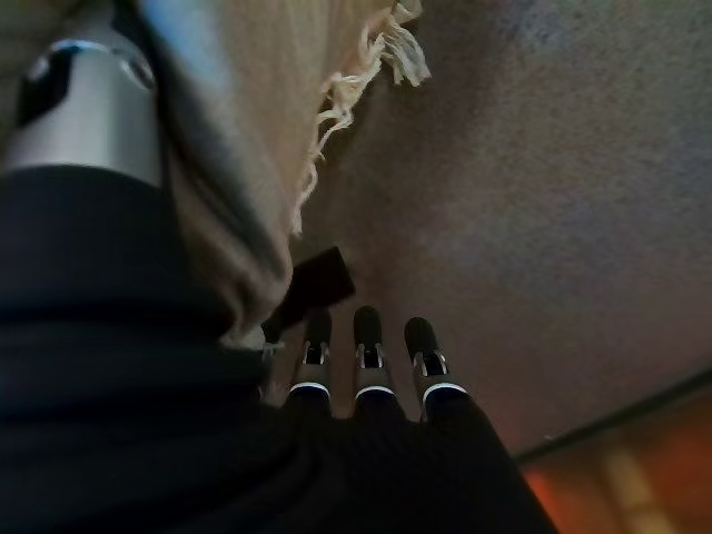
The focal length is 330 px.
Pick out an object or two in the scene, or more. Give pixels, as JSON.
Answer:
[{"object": "cushion", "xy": [224, 144]}]

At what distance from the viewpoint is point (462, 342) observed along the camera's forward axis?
0.501 meters
